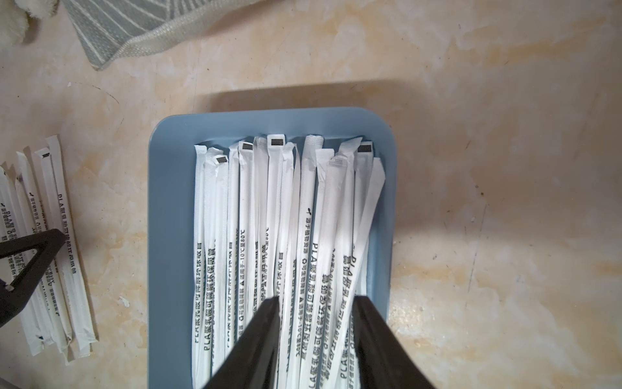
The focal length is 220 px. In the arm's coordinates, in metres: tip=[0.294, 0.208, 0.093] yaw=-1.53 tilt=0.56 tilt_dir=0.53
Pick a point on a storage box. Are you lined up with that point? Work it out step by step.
Storage box: at (168, 202)
Where the gripper would land: (341, 265)
Error right in the picture ≈ -0.152 m
Error up in the picture ≈ 0.044 m
Picture right, in the arm's axes = (cos(yaw), sin(yaw)) = (cos(-1.53), sin(-1.53)) = (0.041, -0.999)
Picture up, in the arm's axes = (-sin(yaw), cos(yaw)) = (0.999, 0.041)
Move = error right × picture right + error up × picture up = -0.152 × (0.041, -0.999) + 0.044 × (0.999, 0.041) = (0.038, 0.154) m
New position = tip + move = (0.294, 0.208) + (0.038, 0.154) = (0.332, 0.362) m
Length of the move = √(0.038² + 0.154²) = 0.159 m
Lined up (within 0.02 m)? 0.159 ≥ 0.02, so no
